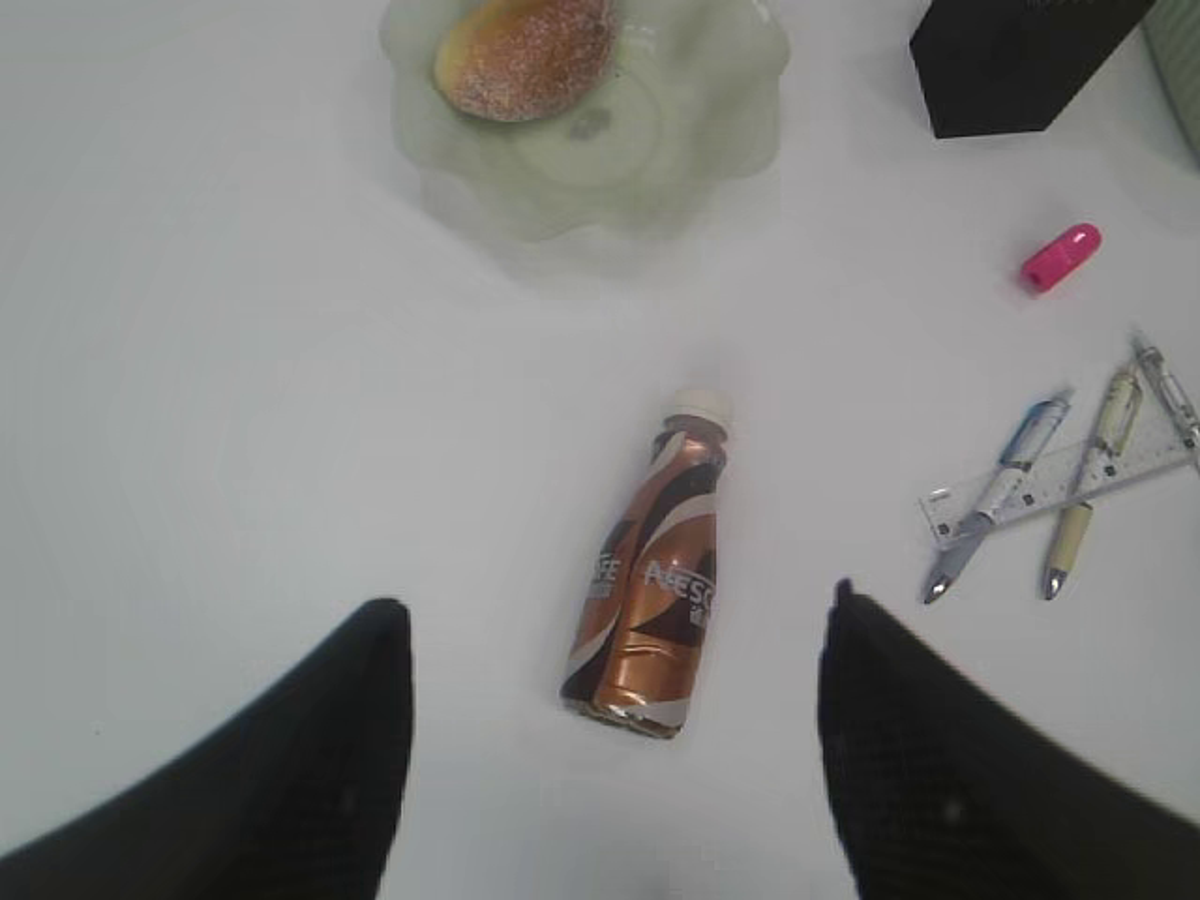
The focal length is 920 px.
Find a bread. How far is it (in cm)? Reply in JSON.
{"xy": [518, 60], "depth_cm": 48.7}
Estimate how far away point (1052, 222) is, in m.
0.547
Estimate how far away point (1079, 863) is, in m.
0.065
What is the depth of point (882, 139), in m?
0.555
